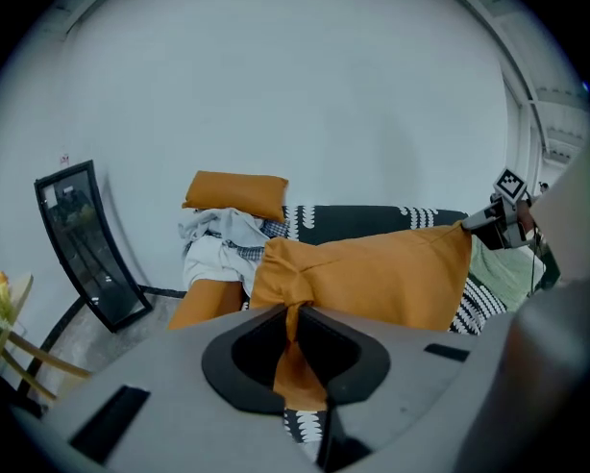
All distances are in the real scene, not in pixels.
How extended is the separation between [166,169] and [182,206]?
24.4 cm

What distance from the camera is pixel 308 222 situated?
560 millimetres

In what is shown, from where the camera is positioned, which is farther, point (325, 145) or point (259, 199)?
point (325, 145)

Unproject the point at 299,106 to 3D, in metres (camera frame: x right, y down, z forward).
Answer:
(0.019, -0.484, 0.430)

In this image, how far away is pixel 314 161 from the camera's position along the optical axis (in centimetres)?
52.9

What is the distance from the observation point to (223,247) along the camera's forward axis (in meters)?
0.385

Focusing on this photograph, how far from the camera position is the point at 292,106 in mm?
429

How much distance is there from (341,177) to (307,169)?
14.8 cm

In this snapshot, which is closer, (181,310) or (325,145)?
(181,310)

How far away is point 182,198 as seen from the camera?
54.3cm

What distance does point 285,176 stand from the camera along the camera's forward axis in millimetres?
549

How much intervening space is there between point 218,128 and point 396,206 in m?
0.858

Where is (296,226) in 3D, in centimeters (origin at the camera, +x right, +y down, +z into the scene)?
(0.6, -3.9, 55.7)

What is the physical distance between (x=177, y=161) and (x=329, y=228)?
705mm

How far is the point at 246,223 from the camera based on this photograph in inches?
17.04

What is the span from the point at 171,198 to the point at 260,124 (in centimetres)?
51.5

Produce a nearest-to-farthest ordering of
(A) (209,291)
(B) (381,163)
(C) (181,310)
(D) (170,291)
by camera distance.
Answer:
(C) (181,310) → (A) (209,291) → (B) (381,163) → (D) (170,291)

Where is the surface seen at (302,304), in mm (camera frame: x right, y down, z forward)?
(5, 49, 99)

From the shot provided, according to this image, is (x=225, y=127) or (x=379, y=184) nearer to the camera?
(x=225, y=127)

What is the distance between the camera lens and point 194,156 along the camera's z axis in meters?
0.473

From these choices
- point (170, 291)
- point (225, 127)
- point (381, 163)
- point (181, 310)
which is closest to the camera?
point (181, 310)

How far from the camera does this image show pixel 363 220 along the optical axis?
586 millimetres

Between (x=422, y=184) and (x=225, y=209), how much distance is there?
91.5 centimetres
